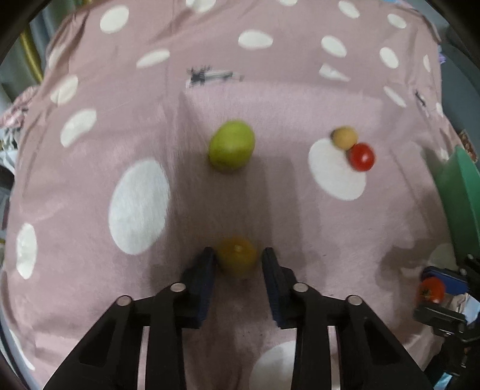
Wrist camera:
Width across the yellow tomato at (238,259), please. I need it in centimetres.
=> I'd estimate 2.5 cm.
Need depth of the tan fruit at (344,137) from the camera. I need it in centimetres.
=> Somewhere near 15.7 cm.
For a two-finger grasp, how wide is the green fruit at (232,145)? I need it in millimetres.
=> My estimate is 36 mm.
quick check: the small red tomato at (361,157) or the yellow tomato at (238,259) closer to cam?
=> That's the yellow tomato.
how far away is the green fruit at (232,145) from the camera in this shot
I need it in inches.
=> 5.2 in or so.
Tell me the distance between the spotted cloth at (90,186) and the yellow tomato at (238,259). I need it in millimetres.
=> Best guess: 155 mm.
